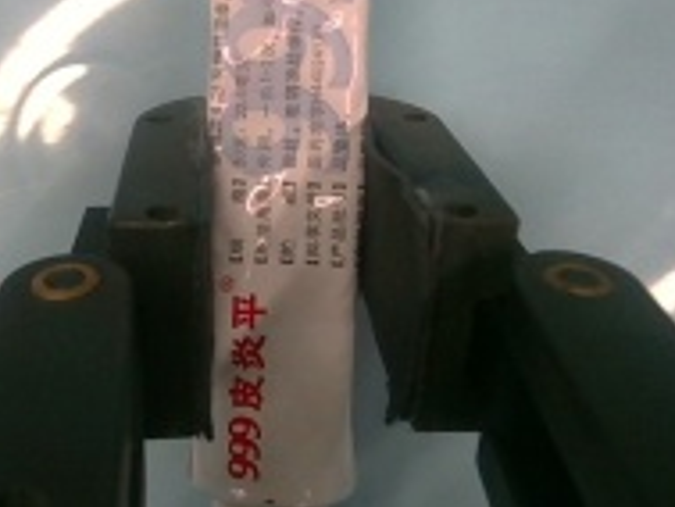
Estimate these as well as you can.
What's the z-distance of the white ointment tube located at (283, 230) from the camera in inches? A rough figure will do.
About 3 inches
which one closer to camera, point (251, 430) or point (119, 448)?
Point (119, 448)
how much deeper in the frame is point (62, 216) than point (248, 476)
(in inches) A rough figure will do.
About 1 inch
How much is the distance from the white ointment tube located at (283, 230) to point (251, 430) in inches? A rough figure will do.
About 1 inch
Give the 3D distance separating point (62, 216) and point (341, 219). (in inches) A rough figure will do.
About 2 inches
